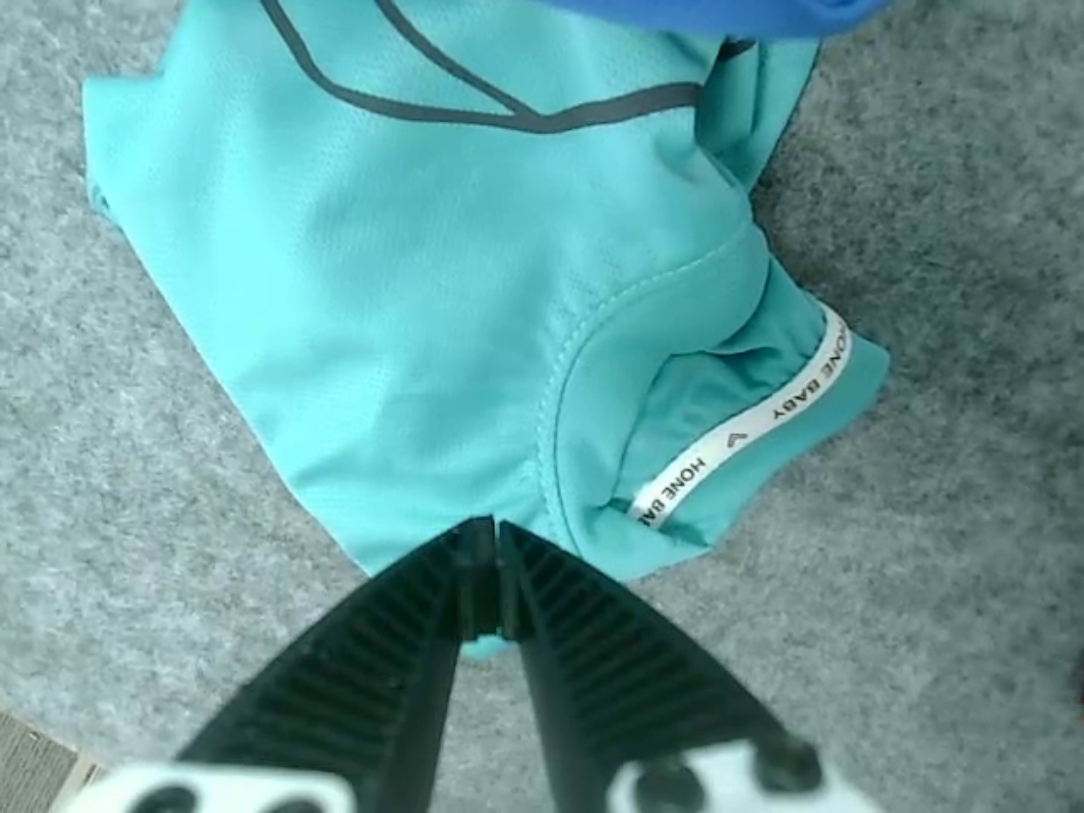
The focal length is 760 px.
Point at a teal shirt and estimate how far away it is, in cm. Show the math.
Location: (392, 273)
Opposite edges: (160, 290), (803, 290)
Size in pixels = 803 − 160 = 643 px
Actual size ≈ 14.3 cm
Distance = focal length × actual size ÷ size in pixels = 760 × 14.3 ÷ 643 = 16.9 cm
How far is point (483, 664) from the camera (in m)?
0.22
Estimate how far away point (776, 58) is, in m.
0.17
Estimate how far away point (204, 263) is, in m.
0.16
